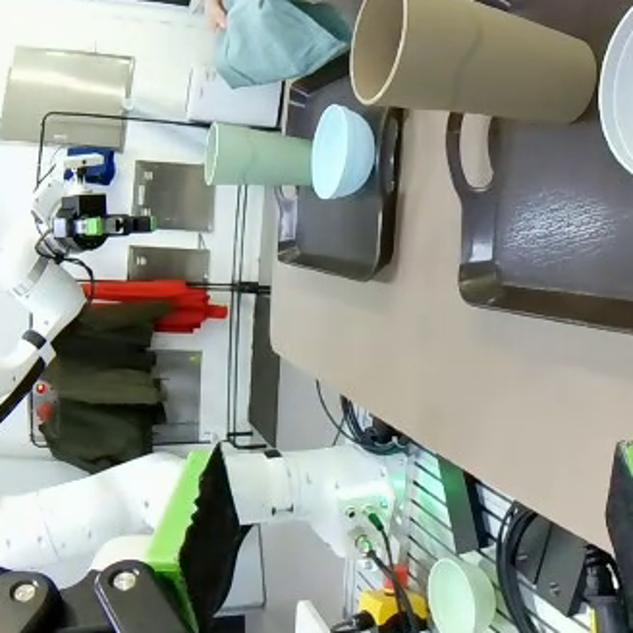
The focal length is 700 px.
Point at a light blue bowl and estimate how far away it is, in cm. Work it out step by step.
Pixel: (344, 147)
Endpoints: (343, 109), (343, 195)
Size in the image = 195 - 109 = 86 px
Actual size ≈ 9.9 cm
Depth = focal length * actual size / size in the image = 700 * 9.9 / 86 = 80.6 cm
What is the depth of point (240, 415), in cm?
454.2
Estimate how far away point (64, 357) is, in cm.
388.9
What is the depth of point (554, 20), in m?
0.529
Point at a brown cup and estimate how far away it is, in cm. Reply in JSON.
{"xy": [437, 51], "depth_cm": 41.3}
